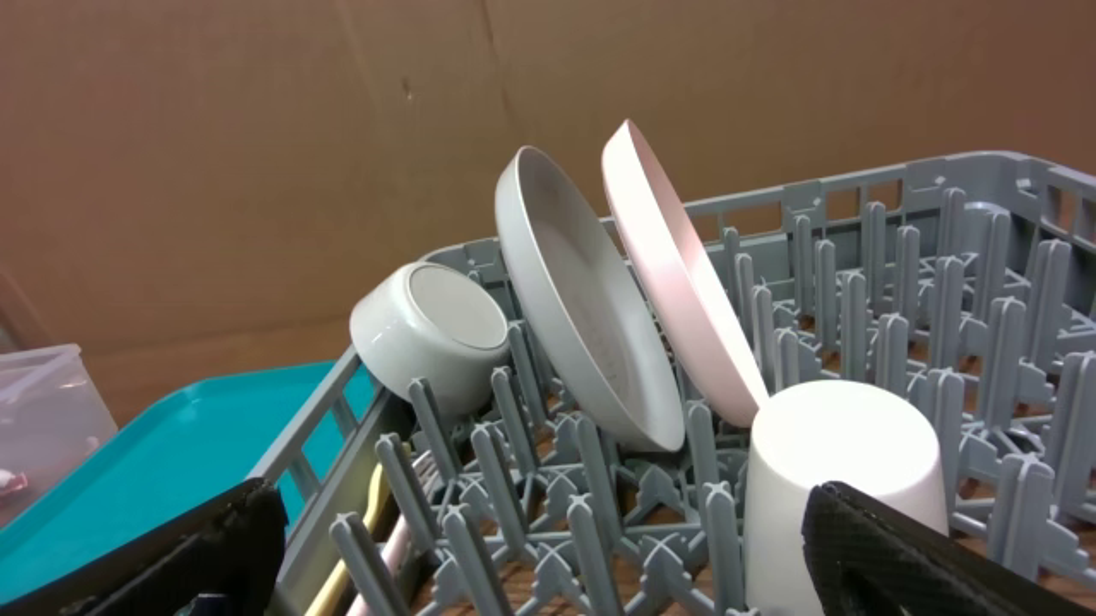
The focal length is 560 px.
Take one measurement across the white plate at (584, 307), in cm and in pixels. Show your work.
Real span ≈ 15.0 cm
Opposite edges: (511, 161), (655, 449)
Span in pixels = √((655 - 511)² + (449 - 161)²) = 322 px
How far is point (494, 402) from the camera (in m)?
0.395
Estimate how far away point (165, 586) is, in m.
0.067
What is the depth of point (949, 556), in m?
0.065
